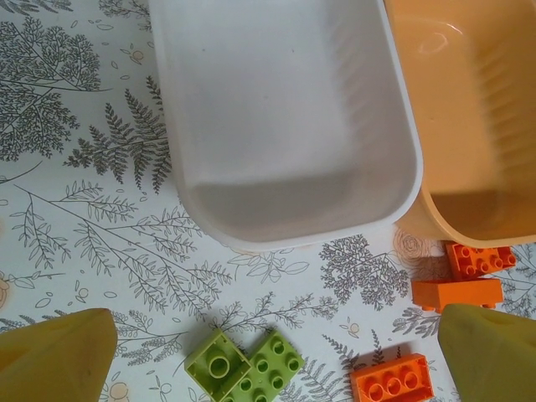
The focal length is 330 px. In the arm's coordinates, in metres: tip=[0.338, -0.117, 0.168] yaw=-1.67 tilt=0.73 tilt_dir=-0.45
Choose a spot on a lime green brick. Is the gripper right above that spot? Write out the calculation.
Lime green brick: at (216, 364)
Where the gripper would land: (215, 294)
Offset right in the picture ≈ -0.001 m
Offset up in the picture ≈ -0.044 m
Picture right, in the arm's axes = (cos(yaw), sin(yaw)) = (cos(-1.67), sin(-1.67)) = (-0.099, -0.995)
Picture up, in the arm's axes = (-sin(yaw), cos(yaw)) = (0.995, -0.099)
Move = offset right × picture right + offset up × picture up = -0.001 × (-0.099, -0.995) + (-0.044) × (0.995, -0.099) = (-0.044, 0.005) m
Target = tip + move = (0.338, -0.117) + (-0.044, 0.005) = (0.294, -0.112) m
Length of the move = √((-0.044)² + 0.005²) = 0.044 m
Lined up (within 0.02 m)? 0.044 ≥ 0.02, so no
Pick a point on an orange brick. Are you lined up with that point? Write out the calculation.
Orange brick: at (432, 295)
Where the gripper would land: (215, 294)
Offset right in the picture ≈ 0.168 m
Offset up in the picture ≈ -0.004 m
Picture right, in the arm's axes = (cos(yaw), sin(yaw)) = (cos(-1.67), sin(-1.67)) = (-0.099, -0.995)
Picture up, in the arm's axes = (-sin(yaw), cos(yaw)) = (0.995, -0.099)
Move = offset right × picture right + offset up × picture up = 0.168 × (-0.099, -0.995) + (-0.004) × (0.995, -0.099) = (-0.021, -0.167) m
Target = tip + move = (0.338, -0.117) + (-0.021, -0.167) = (0.317, -0.284) m
Length of the move = √((-0.021)² + (-0.167)²) = 0.168 m
Lined up (within 0.02 m)? 0.168 ≥ 0.02, so no
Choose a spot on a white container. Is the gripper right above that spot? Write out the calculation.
White container: at (293, 131)
Where the gripper would land: (215, 294)
Offset right in the picture ≈ 0.060 m
Offset up in the picture ≈ 0.130 m
Picture right, in the arm's axes = (cos(yaw), sin(yaw)) = (cos(-1.67), sin(-1.67)) = (-0.099, -0.995)
Picture up, in the arm's axes = (-sin(yaw), cos(yaw)) = (0.995, -0.099)
Move = offset right × picture right + offset up × picture up = 0.060 × (-0.099, -0.995) + 0.130 × (0.995, -0.099) = (0.123, -0.073) m
Target = tip + move = (0.338, -0.117) + (0.123, -0.073) = (0.461, -0.190) m
Length of the move = √(0.123² + (-0.073)²) = 0.143 m
Lined up (within 0.02 m)? 0.143 ≥ 0.02, so no
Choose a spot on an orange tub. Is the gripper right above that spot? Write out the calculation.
Orange tub: at (467, 50)
Where the gripper would land: (215, 294)
Offset right in the picture ≈ 0.256 m
Offset up in the picture ≈ 0.242 m
Picture right, in the arm's axes = (cos(yaw), sin(yaw)) = (cos(-1.67), sin(-1.67)) = (-0.099, -0.995)
Picture up, in the arm's axes = (-sin(yaw), cos(yaw)) = (0.995, -0.099)
Move = offset right × picture right + offset up × picture up = 0.256 × (-0.099, -0.995) + 0.242 × (0.995, -0.099) = (0.215, -0.279) m
Target = tip + move = (0.338, -0.117) + (0.215, -0.279) = (0.553, -0.396) m
Length of the move = √(0.215² + (-0.279)²) = 0.352 m
Lined up (within 0.02 m)? 0.352 ≥ 0.02, so no
